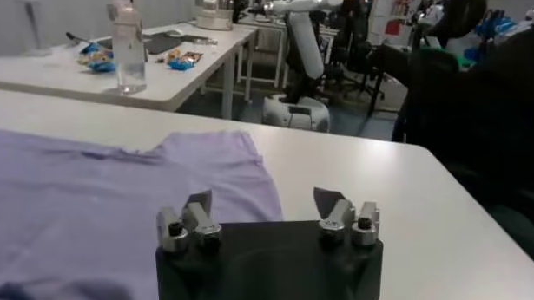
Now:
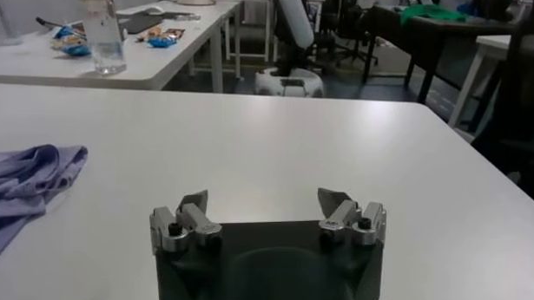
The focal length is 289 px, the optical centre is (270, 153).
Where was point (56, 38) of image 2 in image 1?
[82, 53]
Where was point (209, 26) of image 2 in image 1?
[225, 52]
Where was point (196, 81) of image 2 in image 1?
[206, 100]
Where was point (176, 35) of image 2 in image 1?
[194, 58]
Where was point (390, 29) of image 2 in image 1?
[397, 69]
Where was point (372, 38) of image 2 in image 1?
[379, 73]
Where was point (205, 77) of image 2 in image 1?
[215, 96]
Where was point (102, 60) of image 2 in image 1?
[125, 78]
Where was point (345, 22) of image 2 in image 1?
[354, 56]
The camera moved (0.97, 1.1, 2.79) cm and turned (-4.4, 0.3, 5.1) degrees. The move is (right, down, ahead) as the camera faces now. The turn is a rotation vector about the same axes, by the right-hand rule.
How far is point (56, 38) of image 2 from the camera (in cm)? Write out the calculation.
Match in image 1: (82, 53)
Lens distortion: small
Corrected for the turn = (82, 53) rotated by (4.4, -0.3, -5.1) degrees = (65, 45)
Disparity in x = 65 − 56 = 9 px, too small to triangulate
Depth ≈ 90.8 cm
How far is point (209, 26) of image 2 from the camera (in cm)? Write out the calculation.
Match in image 1: (225, 52)
Lens distortion: small
Corrected for the turn = (225, 52) rotated by (4.4, -0.3, -5.1) degrees = (212, 31)
Disparity in y = 31 − 26 = 5 px, too small to triangulate
Depth ≈ 130.7 cm
